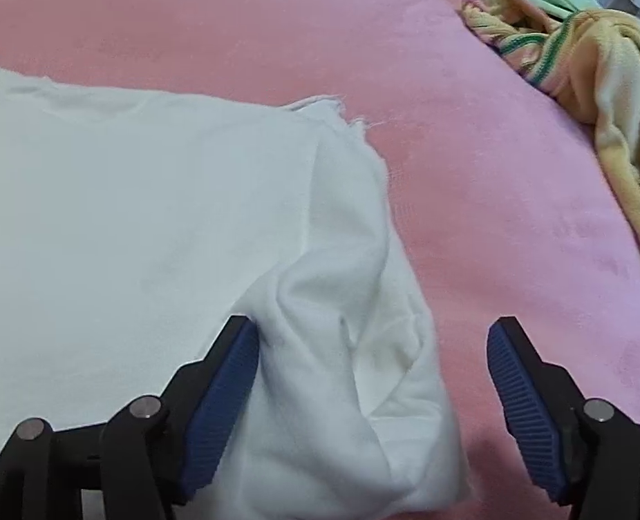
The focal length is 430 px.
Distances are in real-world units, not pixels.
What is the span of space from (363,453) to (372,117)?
19.6 cm

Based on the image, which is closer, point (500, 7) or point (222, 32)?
point (222, 32)

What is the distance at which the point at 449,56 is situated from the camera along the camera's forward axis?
295mm

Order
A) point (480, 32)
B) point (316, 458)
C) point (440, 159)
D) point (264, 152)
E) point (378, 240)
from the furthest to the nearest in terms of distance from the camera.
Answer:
point (480, 32) > point (440, 159) > point (264, 152) > point (378, 240) > point (316, 458)

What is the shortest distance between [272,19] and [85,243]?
0.214 m

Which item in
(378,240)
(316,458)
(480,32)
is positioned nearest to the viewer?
(316,458)

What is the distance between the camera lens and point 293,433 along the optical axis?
11.1cm

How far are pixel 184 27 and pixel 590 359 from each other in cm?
33.3

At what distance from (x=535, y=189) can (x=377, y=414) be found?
191 mm

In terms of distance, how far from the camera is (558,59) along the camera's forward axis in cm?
28.3

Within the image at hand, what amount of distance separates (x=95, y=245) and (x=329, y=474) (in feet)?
0.414

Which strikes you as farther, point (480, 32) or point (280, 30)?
point (480, 32)

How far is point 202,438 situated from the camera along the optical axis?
0.081 m

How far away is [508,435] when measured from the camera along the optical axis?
16.9cm

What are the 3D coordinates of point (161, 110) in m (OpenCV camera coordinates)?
(-0.082, -0.073, 0.196)

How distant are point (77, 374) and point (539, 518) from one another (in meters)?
0.203

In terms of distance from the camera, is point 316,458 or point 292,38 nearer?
point 316,458

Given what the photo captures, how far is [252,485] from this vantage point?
10.9 cm

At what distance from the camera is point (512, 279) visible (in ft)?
0.685

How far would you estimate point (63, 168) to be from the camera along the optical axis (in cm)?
17.6

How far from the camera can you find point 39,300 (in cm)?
14.8

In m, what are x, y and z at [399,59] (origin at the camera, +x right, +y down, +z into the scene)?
(0.056, -0.146, 0.280)

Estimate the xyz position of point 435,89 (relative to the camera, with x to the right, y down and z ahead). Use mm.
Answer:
(79, -118, 270)
